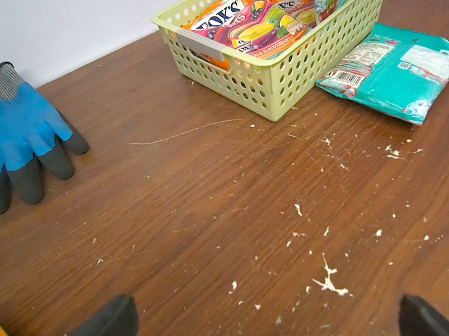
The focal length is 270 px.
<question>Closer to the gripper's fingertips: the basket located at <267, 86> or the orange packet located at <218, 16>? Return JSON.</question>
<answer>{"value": "basket"}</answer>
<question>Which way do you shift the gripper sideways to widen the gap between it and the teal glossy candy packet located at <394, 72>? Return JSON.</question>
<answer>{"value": "left"}</answer>
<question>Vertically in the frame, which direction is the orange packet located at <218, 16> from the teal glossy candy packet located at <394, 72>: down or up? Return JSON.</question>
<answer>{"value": "up"}</answer>
